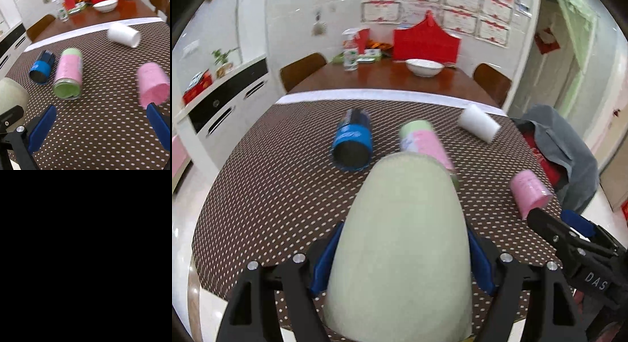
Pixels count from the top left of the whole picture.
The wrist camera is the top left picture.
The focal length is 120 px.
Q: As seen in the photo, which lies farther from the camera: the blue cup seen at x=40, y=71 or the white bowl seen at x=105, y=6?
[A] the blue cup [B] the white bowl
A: B
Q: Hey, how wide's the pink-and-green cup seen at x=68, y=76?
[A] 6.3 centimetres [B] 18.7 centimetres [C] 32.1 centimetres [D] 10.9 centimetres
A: A
